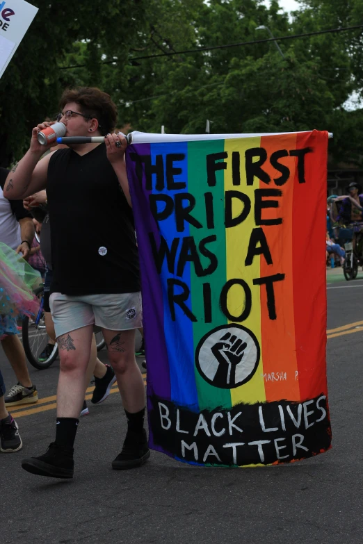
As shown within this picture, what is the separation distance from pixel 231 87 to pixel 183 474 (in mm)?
29336

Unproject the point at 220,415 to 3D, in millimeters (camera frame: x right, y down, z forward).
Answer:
(192, 714, 4207)

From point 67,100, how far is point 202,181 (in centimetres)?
82

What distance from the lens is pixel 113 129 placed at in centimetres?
447

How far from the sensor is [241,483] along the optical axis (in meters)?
4.03

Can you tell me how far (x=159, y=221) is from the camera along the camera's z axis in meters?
4.28

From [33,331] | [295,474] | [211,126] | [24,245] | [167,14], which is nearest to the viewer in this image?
[295,474]

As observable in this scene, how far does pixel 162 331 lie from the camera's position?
14.1 ft

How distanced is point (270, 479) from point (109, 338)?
1.07 m

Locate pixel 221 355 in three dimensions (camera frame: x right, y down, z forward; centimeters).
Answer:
(20, 42, 423)

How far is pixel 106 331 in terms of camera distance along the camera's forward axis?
432cm

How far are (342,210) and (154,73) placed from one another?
21825 mm

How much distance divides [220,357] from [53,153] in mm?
1376

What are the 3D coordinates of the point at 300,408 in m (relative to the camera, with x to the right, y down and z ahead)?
(0.59, 0.68, 4.20)

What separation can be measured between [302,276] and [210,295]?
469 mm

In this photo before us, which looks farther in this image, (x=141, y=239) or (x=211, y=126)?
(x=211, y=126)

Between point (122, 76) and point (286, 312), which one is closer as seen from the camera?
point (286, 312)

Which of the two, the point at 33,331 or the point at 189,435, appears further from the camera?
the point at 33,331

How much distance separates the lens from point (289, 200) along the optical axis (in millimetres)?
4223

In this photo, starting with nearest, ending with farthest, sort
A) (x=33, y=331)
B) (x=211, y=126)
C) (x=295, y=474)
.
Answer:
1. (x=295, y=474)
2. (x=33, y=331)
3. (x=211, y=126)

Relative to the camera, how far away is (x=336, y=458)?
14.5 feet

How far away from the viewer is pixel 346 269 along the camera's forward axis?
56.2ft

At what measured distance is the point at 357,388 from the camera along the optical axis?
6.21 m
